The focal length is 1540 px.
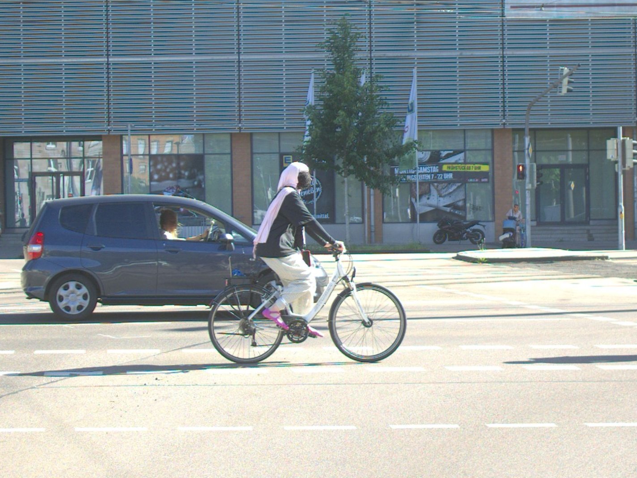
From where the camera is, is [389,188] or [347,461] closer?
[347,461]

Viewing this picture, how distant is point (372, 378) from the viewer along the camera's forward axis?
1293 centimetres

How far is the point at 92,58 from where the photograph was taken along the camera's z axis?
6273 cm

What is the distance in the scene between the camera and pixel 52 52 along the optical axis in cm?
6277

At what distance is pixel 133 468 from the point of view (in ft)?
28.5

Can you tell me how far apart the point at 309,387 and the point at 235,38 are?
168 feet

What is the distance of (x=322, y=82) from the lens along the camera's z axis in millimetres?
62432

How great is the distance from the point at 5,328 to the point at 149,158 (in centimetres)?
4634

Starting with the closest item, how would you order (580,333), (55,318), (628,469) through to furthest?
(628,469), (580,333), (55,318)

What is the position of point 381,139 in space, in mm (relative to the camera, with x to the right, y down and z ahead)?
(2200, -3470, 53660)

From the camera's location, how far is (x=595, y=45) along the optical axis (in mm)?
62177

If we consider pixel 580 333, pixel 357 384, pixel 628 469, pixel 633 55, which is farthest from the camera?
pixel 633 55

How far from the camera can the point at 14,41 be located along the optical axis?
6292 centimetres

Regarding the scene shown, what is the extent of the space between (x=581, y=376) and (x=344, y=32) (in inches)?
1978

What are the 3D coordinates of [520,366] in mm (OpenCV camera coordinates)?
(1824, 1144, 13870)

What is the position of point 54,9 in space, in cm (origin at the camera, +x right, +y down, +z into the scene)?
(-1078, -935, 6272)

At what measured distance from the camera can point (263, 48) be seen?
205 feet

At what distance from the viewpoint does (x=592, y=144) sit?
64864 millimetres

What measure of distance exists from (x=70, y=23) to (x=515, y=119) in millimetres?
18582

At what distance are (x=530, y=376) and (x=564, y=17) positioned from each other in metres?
50.4

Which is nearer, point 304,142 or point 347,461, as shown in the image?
point 347,461

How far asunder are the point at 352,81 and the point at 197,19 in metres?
11.9

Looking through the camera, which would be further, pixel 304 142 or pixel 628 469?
pixel 304 142
